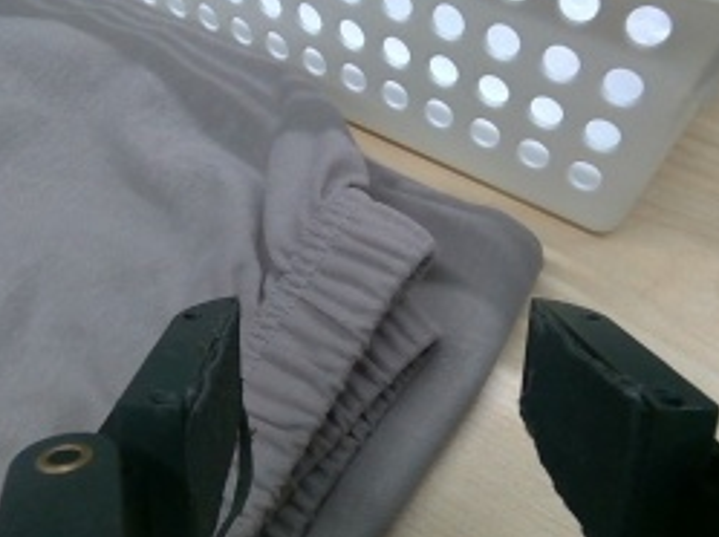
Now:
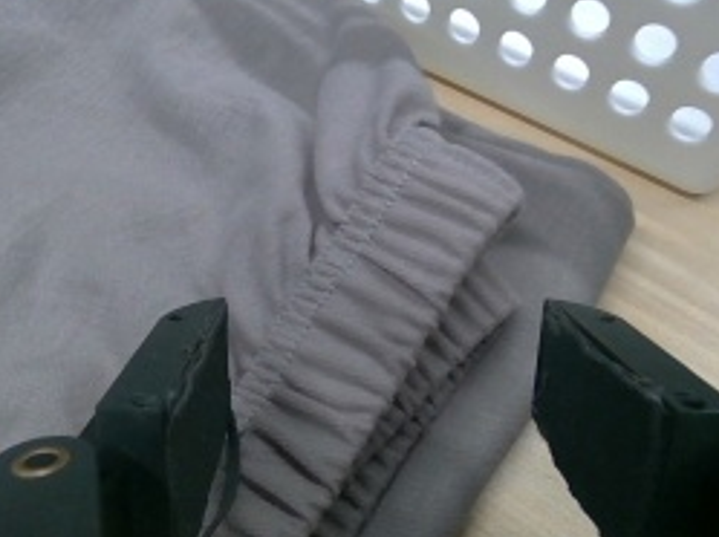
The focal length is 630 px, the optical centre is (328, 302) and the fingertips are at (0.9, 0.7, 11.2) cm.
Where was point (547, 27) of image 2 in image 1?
[461, 97]
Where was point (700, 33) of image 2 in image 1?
[579, 104]
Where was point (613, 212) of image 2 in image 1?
[521, 253]
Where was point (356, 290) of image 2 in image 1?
[296, 327]
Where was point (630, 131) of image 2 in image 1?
[540, 181]
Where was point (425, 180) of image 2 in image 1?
[352, 234]
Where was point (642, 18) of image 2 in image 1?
[533, 92]
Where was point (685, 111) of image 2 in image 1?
[579, 165]
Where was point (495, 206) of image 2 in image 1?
[408, 254]
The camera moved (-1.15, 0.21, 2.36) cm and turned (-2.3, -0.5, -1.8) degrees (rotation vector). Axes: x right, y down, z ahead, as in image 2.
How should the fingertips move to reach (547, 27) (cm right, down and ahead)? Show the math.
Match in image 1: (461, 97)
Lens distortion: small
With the camera's turn undone = (461, 97) rotated by (2.3, 0.5, 1.8) degrees = (476, 73)
Disparity in x = 476 - 547 = -71 px
Pixels from centre = 476 - 328 = 148 px
Depth = (focal length * move right - pixels from centre * move ahead) / disparity = (630 * (-1.15) - 148 * 2.36) / (-71) = (-724.5 - 349.28) / (-71) = -1073.78 / (-71) = 15.1 cm
Right of the camera = (x - centre x) * depth / focal length = (547 - 328) * 15.1 / 630 = 5.2 cm
Down from the camera = (y - centre y) * depth / focal length = (27 - 302) * 15.1 / 630 = -6.6 cm
Offset = (right, down, depth) - fingertips = (5.2, -6.6, 15.1) - (0.9, 0.7, 11.2) = (4.3, -7.3, 3.9) cm
Would closing now pinch that exact spot? no
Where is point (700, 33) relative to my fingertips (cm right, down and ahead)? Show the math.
Match in image 1: (579, 104)
Lens distortion: small
With the camera's turn undone = (579, 104) rotated by (2.3, 0.5, 1.8) degrees = (595, 83)
Disparity in x = 595 - 700 = -105 px
Pixels from centre = 595 - 328 = 267 px
Depth = (focal length * move right - pixels from centre * move ahead) / disparity = (630 * (-1.15) - 267 * 2.36) / (-105) = (-724.5 - 630.12) / (-105) = -1354.62 / (-105) = 12.9 cm
Right of the camera = (x - centre x) * depth / focal length = (700 - 328) * 12.9 / 630 = 7.6 cm
Down from the camera = (y - centre y) * depth / focal length = (33 - 302) * 12.9 / 630 = -5.5 cm
Offset = (right, down, depth) - fingertips = (7.6, -5.5, 12.9) - (0.9, 0.7, 11.2) = (6.7, -6.2, 1.7) cm
Would closing now pinch that exact spot? no
